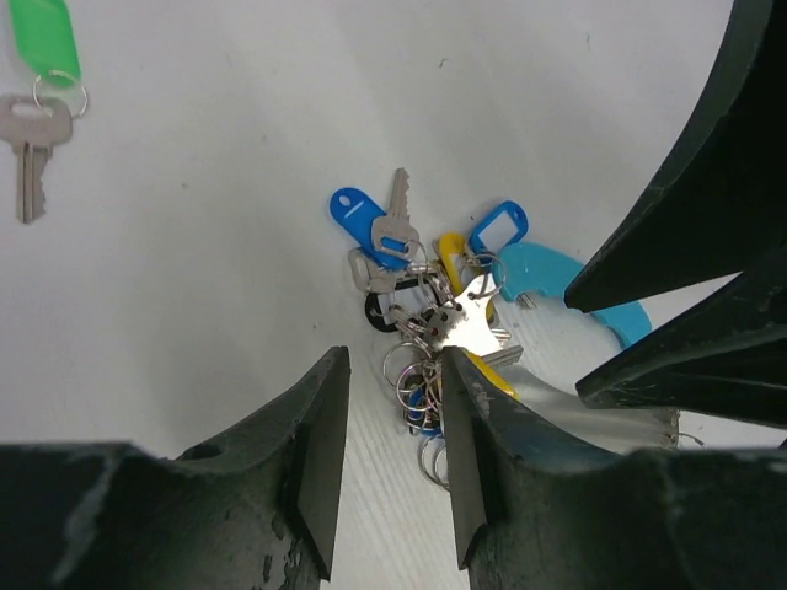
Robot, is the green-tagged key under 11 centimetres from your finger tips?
no
